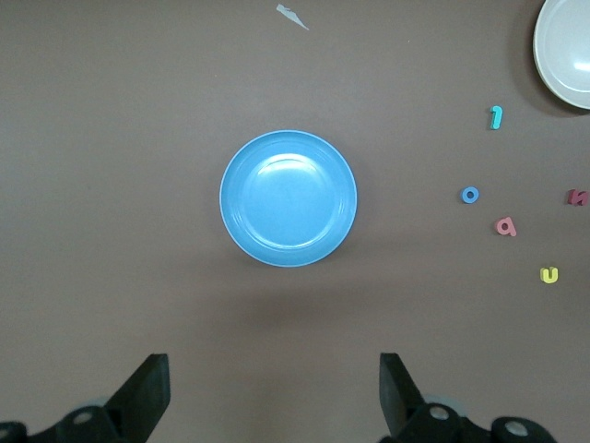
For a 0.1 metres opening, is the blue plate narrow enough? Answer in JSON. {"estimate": false}
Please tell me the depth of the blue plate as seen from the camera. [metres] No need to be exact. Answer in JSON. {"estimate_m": 0.53}
